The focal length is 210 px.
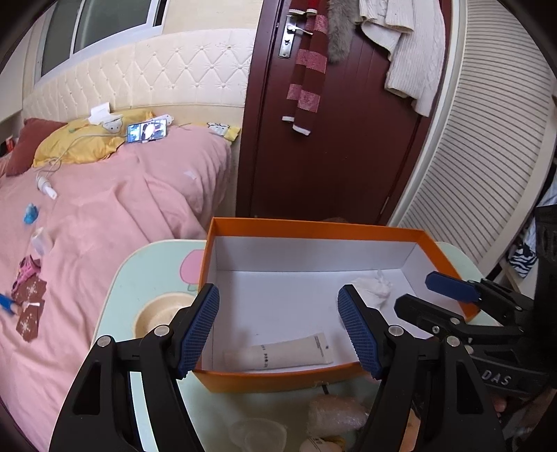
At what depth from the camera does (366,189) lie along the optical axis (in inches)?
37.01

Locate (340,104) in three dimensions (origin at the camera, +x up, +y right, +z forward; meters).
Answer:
(0.502, 0.250, 0.703)

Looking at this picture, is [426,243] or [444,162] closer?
[426,243]

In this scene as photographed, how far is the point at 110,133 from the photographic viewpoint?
0.502m

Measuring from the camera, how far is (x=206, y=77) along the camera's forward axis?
633mm

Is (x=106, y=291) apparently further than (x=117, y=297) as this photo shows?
Yes

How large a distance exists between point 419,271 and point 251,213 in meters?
0.893

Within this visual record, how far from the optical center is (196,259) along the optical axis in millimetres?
224

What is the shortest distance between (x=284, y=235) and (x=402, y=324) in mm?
159

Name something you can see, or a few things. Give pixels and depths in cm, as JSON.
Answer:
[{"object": "orange box", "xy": [312, 228], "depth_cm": 19.5}]

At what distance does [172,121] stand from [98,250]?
27.79 inches

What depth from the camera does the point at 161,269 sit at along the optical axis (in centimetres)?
20.3

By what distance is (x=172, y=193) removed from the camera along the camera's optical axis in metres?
0.383

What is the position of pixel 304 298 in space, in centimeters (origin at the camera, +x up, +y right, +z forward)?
(-6.4, 2.7, 20.2)

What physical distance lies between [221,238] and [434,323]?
177mm

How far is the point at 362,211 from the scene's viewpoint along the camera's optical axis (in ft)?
3.349

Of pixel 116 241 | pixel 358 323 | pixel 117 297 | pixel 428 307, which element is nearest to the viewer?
pixel 358 323

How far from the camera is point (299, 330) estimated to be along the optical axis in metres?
0.172
